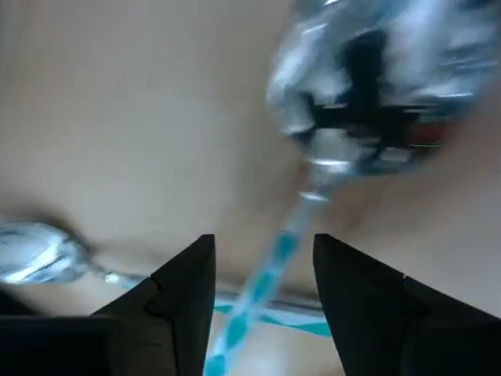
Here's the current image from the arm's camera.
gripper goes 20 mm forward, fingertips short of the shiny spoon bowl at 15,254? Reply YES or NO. YES.
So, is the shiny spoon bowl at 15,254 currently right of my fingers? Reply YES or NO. NO.
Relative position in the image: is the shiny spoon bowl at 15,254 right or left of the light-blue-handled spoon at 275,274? Left.
